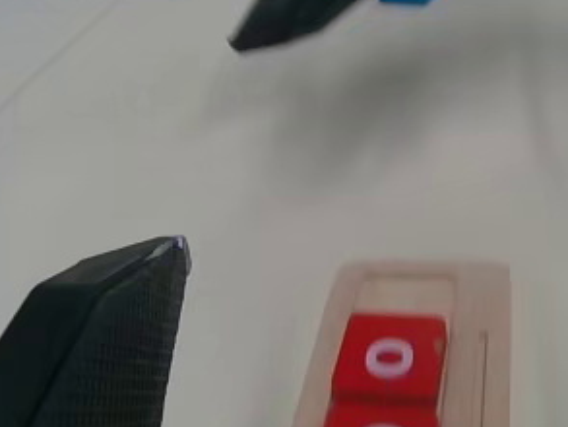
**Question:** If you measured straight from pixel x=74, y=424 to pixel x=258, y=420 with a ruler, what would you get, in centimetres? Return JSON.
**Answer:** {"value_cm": 16.2}

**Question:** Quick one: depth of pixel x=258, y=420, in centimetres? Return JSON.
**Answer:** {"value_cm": 22.9}

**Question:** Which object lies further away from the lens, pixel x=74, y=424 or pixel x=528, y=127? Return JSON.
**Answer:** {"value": "pixel x=528, y=127"}

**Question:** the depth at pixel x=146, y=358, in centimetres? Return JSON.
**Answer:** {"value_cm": 9.1}

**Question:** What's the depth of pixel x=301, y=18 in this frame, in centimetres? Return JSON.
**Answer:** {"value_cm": 26.2}

